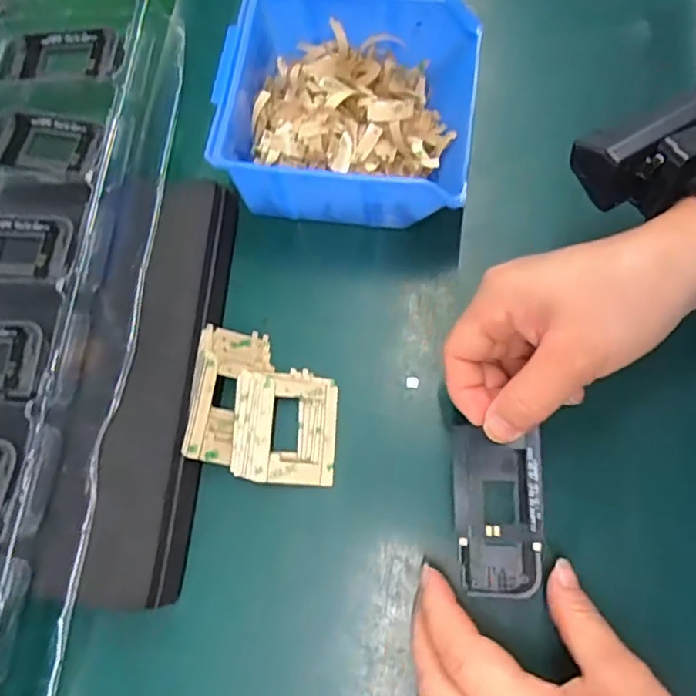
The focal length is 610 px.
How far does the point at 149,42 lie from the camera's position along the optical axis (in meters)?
0.356

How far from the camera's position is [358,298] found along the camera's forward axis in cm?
39.7

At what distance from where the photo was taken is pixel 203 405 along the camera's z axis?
1.029ft

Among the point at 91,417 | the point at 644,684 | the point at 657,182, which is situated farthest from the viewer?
the point at 91,417

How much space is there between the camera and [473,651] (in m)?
0.241

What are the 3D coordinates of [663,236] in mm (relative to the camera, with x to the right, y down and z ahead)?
(127, -45, 242)

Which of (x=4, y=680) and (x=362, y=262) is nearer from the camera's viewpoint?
(x=4, y=680)

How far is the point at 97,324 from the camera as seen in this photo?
0.316m

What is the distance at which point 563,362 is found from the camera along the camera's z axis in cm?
24.8

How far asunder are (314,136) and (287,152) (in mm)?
17

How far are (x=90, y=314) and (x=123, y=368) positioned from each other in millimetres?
34

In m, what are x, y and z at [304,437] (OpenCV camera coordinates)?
(-0.023, 0.047, 0.328)

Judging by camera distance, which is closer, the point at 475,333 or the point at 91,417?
the point at 475,333

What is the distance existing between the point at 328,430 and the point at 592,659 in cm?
15.7

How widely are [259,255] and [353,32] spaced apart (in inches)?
5.66

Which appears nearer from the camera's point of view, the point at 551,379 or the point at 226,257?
the point at 551,379

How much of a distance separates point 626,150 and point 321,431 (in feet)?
0.656

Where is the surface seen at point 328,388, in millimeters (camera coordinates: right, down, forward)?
(-10, 21, 334)

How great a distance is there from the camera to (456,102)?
1.254 feet

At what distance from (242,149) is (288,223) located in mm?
49

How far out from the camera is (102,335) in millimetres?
316

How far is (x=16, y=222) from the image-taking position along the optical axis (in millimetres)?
326

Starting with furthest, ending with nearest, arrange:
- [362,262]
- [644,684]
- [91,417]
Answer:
[362,262] > [91,417] > [644,684]
